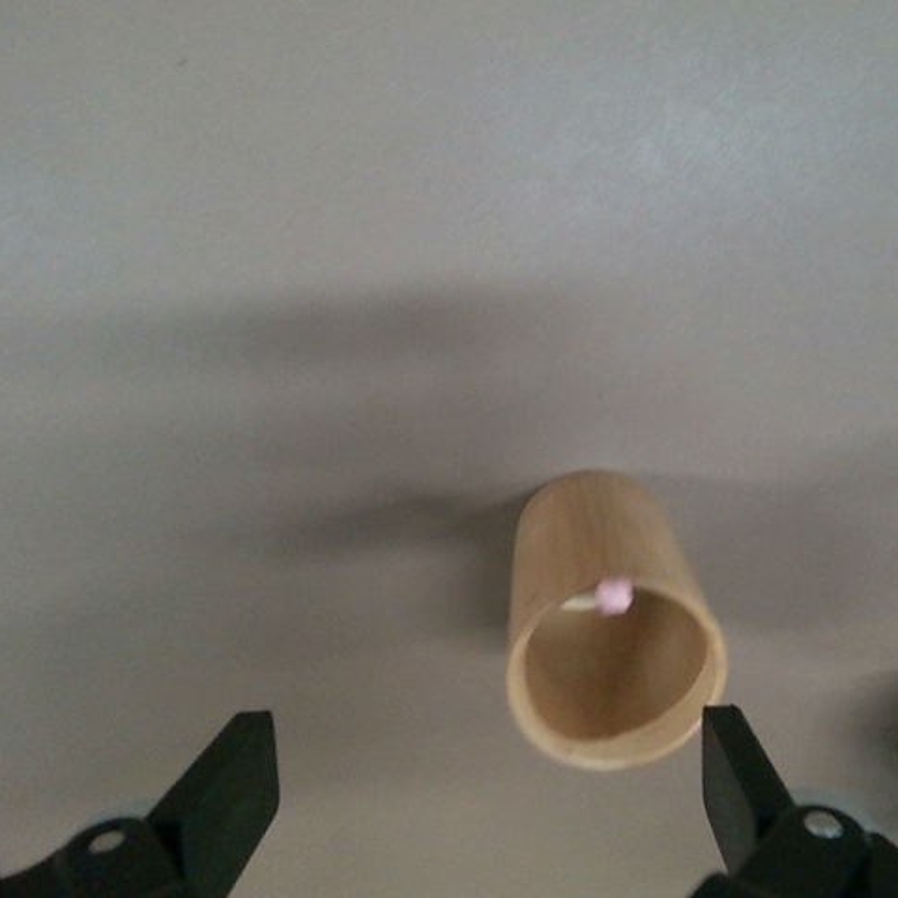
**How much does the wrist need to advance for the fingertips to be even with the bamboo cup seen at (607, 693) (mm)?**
About 146 mm along the axis.

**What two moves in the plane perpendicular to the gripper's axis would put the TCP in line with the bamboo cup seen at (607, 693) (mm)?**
Move 42 mm right and 63 mm down.

